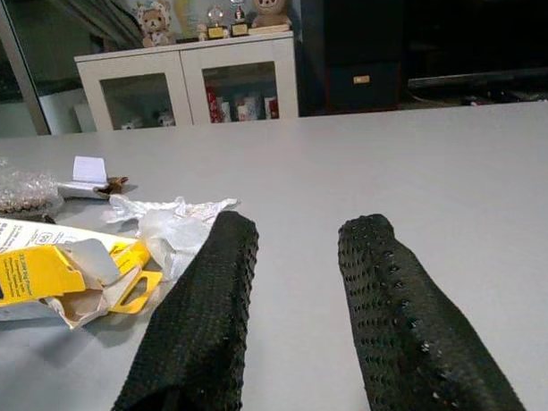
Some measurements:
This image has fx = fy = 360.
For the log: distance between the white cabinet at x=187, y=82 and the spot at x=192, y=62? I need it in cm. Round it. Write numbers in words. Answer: seven centimetres
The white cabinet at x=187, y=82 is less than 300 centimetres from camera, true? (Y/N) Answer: Y
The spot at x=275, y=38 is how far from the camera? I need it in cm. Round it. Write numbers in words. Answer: one hundred ten centimetres
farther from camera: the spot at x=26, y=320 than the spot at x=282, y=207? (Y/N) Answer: N
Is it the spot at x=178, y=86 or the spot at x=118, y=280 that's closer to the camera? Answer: the spot at x=118, y=280
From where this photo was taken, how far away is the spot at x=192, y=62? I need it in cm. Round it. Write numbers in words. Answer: one hundred sixteen centimetres
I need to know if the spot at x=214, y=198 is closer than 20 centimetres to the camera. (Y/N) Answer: N
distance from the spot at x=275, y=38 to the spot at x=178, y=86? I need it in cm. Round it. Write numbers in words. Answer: thirty-six centimetres
